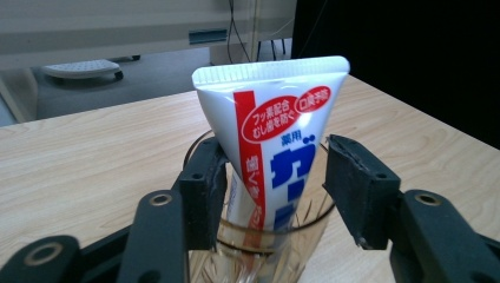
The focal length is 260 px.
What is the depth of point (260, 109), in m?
0.072
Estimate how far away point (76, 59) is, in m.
1.137
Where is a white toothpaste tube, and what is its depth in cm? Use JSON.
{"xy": [268, 99], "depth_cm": 7.1}
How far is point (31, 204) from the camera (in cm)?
21.2
